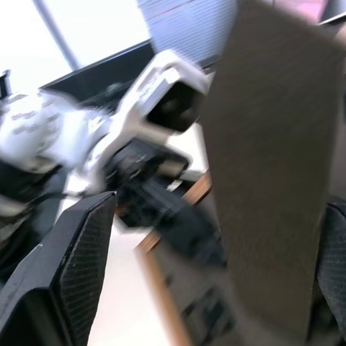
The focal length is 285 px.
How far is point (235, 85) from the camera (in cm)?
7.3
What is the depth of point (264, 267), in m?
0.098
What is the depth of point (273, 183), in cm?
8.1
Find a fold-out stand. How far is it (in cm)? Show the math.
Position in the image: (270, 159)
Opposite edges: (208, 163), (328, 179)
Size in pixels = √((328 − 208)² + (179 − 163)²) = 121 px
True size ≈ 3.3 cm
Depth = focal length × true size / size in pixels = 285 × 3.3 / 121 = 7.8 cm
